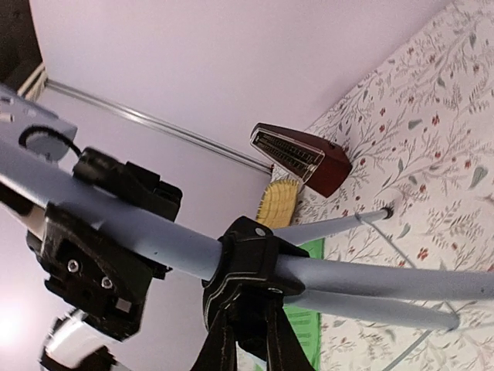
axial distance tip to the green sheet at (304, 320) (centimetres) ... 23.2
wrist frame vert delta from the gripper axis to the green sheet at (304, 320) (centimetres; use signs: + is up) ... -33.6
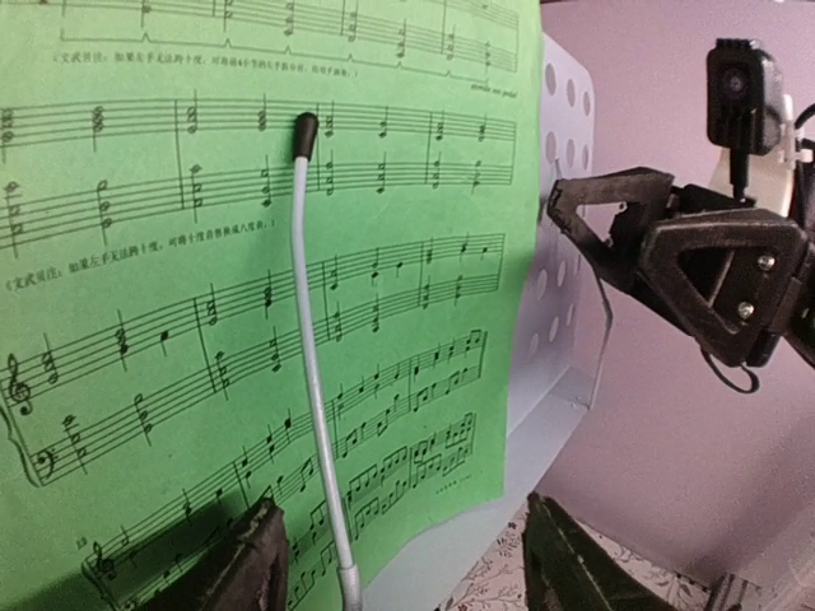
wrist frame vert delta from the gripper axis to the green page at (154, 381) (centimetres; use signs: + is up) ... 3.7
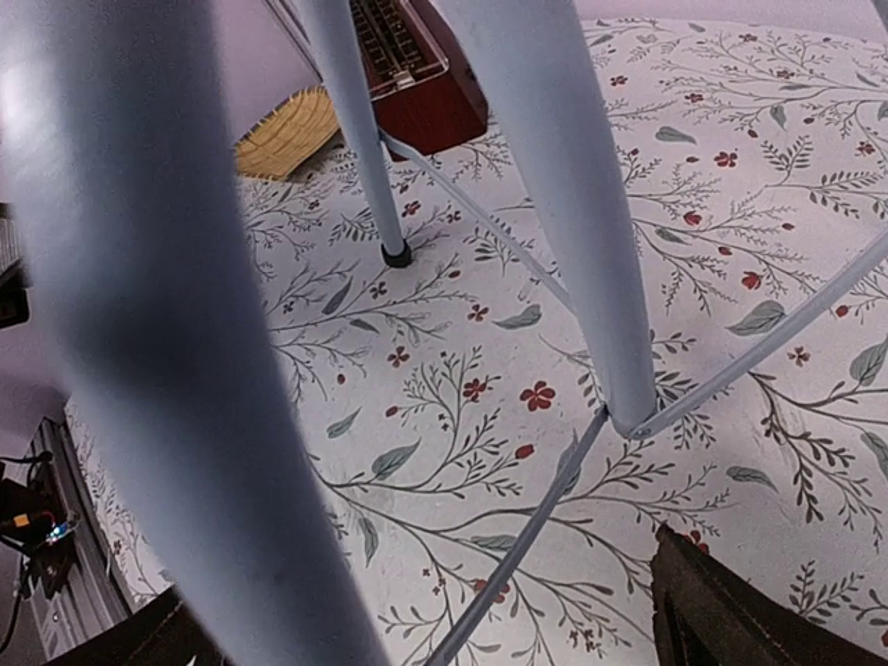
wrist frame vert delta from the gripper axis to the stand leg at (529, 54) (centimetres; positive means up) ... 9.8
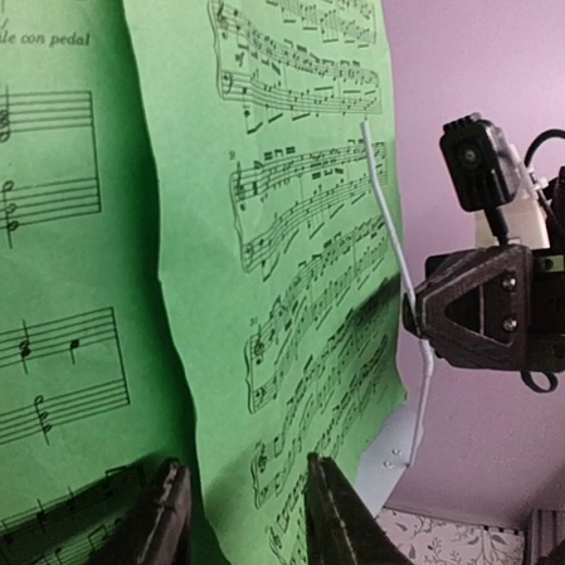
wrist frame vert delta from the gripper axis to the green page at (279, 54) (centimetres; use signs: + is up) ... 9.1
